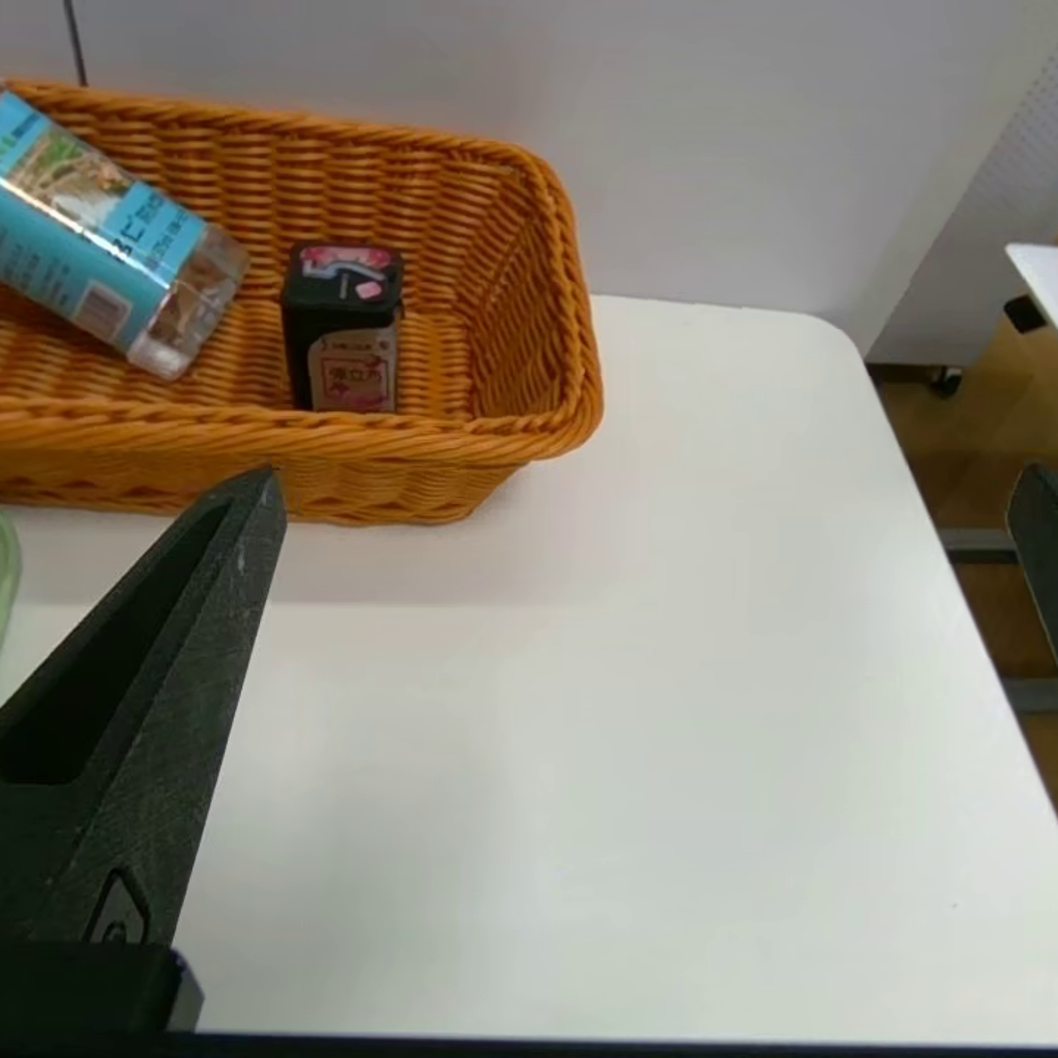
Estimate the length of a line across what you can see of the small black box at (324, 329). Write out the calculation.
True span ≈ 4.1 cm
Edges: (284, 329), (397, 329)
Span in the image = 397 - 284 = 113 px
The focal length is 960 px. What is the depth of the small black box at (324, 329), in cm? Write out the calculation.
Distance from the camera = focal length · true span / span in the image = 960 · 4.1 / 113 = 34.8 cm
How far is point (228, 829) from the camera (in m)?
0.322
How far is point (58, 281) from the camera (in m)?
0.378
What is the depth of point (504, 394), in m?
0.429
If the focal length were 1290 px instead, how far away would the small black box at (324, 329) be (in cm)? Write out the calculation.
Distance from the camera = focal length · true span / span in the image = 1290 · 4.1 / 113 = 46.8 cm
